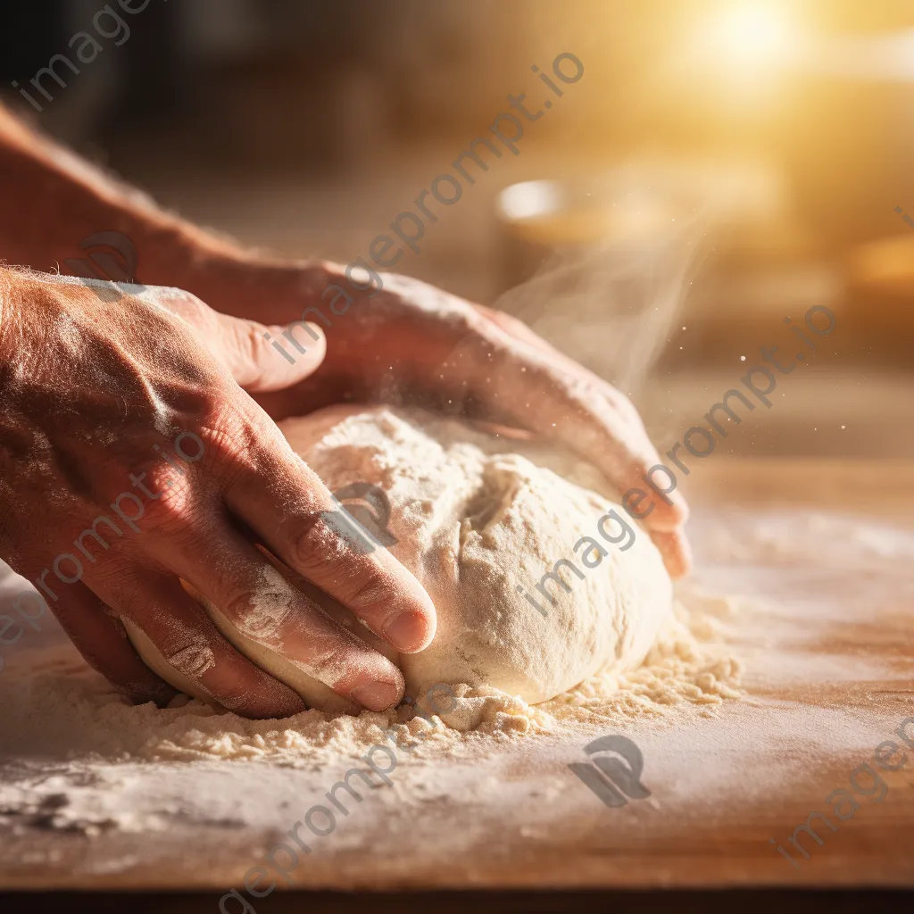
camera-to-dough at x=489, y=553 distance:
46.0 cm.
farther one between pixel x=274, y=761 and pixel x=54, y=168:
Pixel x=54, y=168.
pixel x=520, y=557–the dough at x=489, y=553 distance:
1.1 cm.
